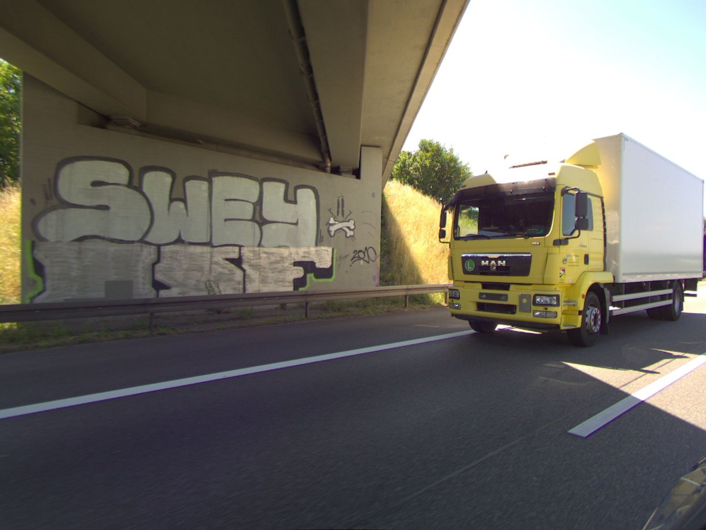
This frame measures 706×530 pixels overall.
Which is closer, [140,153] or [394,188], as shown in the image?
[140,153]

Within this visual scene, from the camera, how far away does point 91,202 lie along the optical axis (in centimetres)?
1097

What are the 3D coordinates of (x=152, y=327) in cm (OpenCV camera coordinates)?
(-493, 147, 1066)

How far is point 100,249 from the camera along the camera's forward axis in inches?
438

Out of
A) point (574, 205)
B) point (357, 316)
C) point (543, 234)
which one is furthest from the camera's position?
point (357, 316)

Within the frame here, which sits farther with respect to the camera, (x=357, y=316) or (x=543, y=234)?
(x=357, y=316)

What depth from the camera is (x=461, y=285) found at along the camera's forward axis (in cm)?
883

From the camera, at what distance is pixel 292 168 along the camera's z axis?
14965 mm

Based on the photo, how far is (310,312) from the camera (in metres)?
13.6

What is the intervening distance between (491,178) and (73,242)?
9.93 meters

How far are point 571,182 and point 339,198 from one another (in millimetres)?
9742

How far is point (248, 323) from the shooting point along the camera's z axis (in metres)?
10.3

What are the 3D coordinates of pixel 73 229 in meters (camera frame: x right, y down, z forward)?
(-6.94, -0.84, 10.73)

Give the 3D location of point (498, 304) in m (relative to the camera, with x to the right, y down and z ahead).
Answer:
(2.79, 0.74, 8.46)

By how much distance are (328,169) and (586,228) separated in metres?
10.1

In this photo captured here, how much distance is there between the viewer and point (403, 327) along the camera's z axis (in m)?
9.79

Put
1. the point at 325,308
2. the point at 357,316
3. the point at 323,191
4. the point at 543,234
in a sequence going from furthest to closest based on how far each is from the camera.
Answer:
the point at 323,191
the point at 325,308
the point at 357,316
the point at 543,234

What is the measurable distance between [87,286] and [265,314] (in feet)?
15.6

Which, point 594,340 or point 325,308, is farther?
point 325,308

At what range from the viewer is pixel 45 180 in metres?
10.3

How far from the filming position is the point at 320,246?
15837mm

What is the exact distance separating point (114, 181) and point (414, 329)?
27.9 ft

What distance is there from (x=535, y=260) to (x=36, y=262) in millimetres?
11004
